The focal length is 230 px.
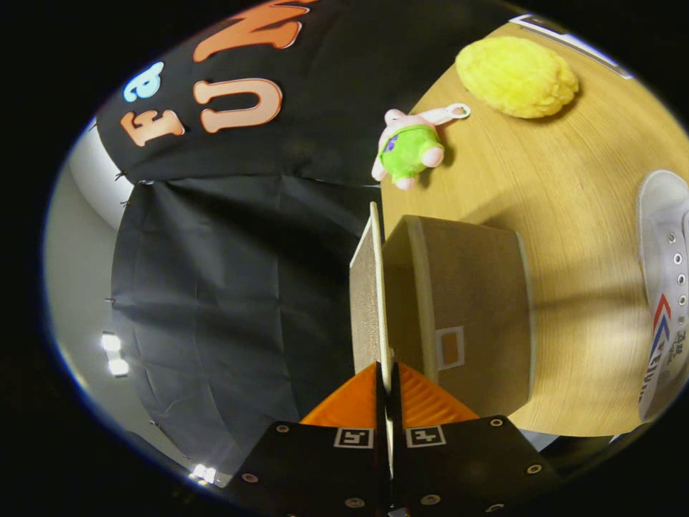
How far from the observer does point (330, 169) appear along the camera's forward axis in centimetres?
101.0

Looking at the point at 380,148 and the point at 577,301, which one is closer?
the point at 577,301

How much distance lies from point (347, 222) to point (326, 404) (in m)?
0.974

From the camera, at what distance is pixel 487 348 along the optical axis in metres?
0.175

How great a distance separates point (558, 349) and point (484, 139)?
0.369 m

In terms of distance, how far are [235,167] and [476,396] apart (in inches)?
47.54

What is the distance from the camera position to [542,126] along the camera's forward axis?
0.169m

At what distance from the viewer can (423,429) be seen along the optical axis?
0.064m

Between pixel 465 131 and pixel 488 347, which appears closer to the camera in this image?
pixel 488 347

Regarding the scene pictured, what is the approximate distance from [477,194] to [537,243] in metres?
0.143

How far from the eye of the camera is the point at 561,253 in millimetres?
183

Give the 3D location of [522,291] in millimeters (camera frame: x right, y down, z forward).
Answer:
(206, 43, 216)

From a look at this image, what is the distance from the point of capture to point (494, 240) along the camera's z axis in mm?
217

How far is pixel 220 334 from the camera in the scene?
84.0cm

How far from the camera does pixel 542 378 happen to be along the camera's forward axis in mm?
179

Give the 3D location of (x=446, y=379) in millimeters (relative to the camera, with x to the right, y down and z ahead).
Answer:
(77, 112, 152)

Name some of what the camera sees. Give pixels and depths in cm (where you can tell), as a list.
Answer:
- wooden counter (565,187): 16.6 cm
- small pink-and-green plush toy (408,150): 37.2 cm
- white laced sneaker (676,287)
- box (468,301): 18.1 cm

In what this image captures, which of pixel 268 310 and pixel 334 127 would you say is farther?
pixel 268 310
